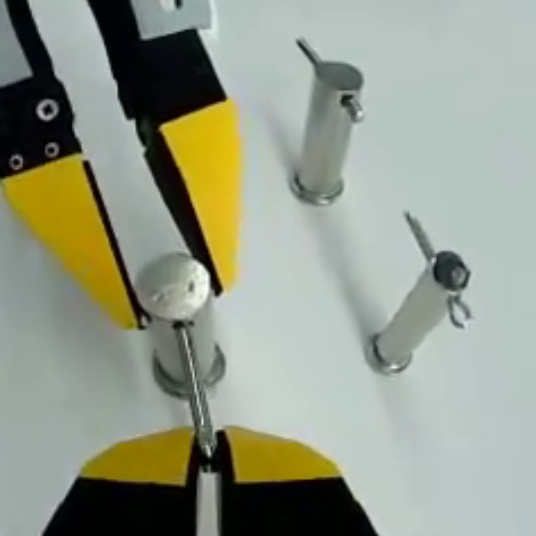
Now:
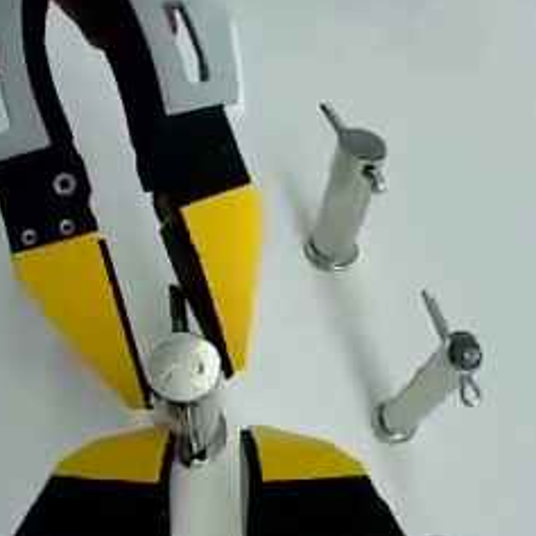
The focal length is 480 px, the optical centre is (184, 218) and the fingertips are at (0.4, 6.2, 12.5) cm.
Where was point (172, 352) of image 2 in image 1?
[162, 273]
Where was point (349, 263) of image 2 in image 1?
[335, 197]
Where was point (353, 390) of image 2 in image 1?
[347, 322]
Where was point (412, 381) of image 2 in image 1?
[403, 307]
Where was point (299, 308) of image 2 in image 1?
[288, 242]
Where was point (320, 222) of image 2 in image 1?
[303, 157]
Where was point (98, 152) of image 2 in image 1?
[80, 85]
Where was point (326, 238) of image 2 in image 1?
[311, 173]
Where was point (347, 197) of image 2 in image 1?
[327, 130]
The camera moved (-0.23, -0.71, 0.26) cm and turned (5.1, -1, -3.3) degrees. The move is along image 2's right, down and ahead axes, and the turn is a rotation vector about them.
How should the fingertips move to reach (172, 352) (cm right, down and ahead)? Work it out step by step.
Match in image 1: (162, 273)
Lens distortion: too large to triangulate
Depth by eye ≈ 11.5 cm
Right of the camera = (x − centre x) × depth / focal length = (172 − 184) × 11.5 / 480 = -0.3 cm
Down from the camera = (y − centre y) × depth / focal length = (352 − 218) × 11.5 / 480 = 3.2 cm
Offset = (right, down, depth) − fingertips = (-0.3, 3.2, 11.5) − (0.4, 6.2, 12.5) = (-0.7, -3.0, -1.0) cm
Between the fingers? no
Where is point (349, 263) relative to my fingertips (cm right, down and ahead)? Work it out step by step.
Match in image 1: (335, 197)
Lens distortion: too large to triangulate
Depth by eye ≈ 20.8 cm
Right of the camera ≈ 7.5 cm
Down from the camera ≈ 2.0 cm
Offset = (right, down, depth) − fingertips = (7.5, 2.0, 20.8) − (0.4, 6.2, 12.5) = (7.1, -4.2, 8.3) cm
Between the fingers? no
